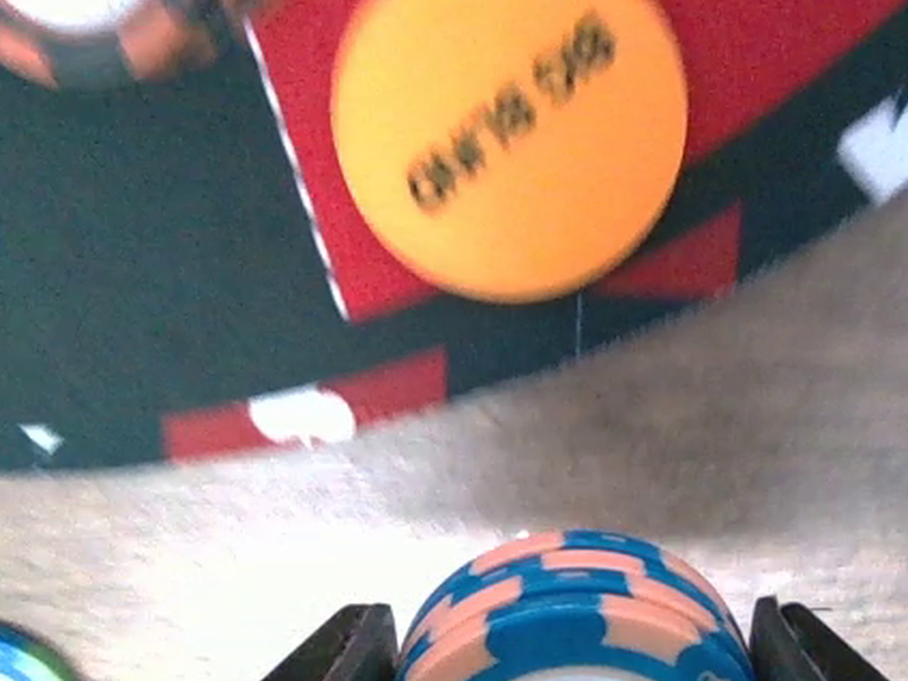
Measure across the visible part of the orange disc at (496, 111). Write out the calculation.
Actual span ≈ 4.9 cm
Endpoints: (331, 111), (685, 111)
Span in pixels = 685 - 331 = 354 px
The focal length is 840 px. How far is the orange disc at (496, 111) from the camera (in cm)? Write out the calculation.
Distance from the camera = focal length × actual span / span in pixels = 840 × 4.9 / 354 = 11.6 cm
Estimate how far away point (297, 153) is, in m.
0.12
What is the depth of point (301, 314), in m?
0.13
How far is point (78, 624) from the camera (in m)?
0.14
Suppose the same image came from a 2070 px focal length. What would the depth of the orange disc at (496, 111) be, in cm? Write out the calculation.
Distance from the camera = focal length × actual span / span in pixels = 2070 × 4.9 / 354 = 28.7 cm
